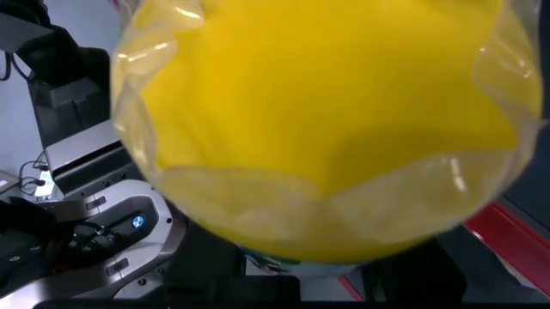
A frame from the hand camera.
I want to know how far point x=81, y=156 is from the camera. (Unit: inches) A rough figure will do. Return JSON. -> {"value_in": 18}
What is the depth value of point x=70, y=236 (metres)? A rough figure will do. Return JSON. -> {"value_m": 0.39}
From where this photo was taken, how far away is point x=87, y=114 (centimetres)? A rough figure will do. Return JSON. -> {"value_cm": 48}
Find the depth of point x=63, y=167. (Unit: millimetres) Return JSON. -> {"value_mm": 438}
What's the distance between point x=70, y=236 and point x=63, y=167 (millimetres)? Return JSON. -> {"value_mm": 117}
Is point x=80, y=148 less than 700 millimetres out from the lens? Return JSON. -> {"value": true}
